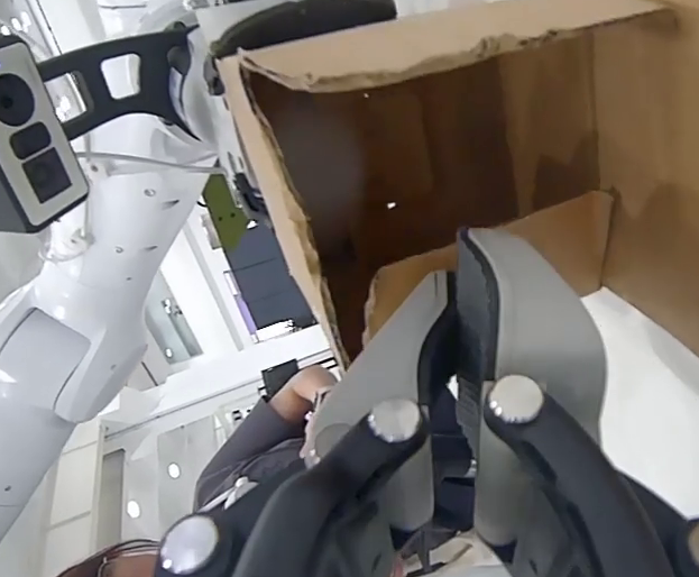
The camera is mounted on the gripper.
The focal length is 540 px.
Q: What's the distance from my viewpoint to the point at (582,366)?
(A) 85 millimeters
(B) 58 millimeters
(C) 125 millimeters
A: (A) 85 millimeters
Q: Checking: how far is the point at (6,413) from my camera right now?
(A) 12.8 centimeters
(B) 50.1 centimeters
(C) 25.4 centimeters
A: (B) 50.1 centimeters
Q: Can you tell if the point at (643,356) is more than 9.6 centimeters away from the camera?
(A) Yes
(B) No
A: (A) Yes
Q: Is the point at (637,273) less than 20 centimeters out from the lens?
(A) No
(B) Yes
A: (B) Yes
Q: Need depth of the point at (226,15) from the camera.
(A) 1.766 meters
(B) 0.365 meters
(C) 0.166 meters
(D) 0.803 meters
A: (C) 0.166 meters
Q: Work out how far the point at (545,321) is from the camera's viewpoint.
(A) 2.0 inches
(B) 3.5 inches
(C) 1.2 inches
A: (B) 3.5 inches
